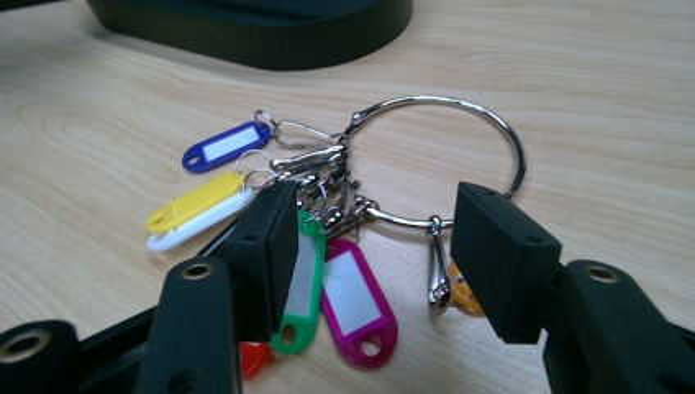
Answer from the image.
If I crop a thin strip at a time from the right side, which of the blue tag seen at [213, 151] or the magenta tag seen at [361, 319] stays in the picture longer?
The blue tag.
Would sliding the yellow tag seen at [223, 186] leftward in the image start closing the horizontal gap to the magenta tag seen at [361, 319]?
No.
Of the blue tag seen at [213, 151] and the magenta tag seen at [361, 319], is the blue tag seen at [213, 151] the one that isn't nearer the camera?
Yes.
Would a camera move just long enough to touch the magenta tag seen at [361, 319] be too short to touch the blue tag seen at [213, 151]?
Yes.
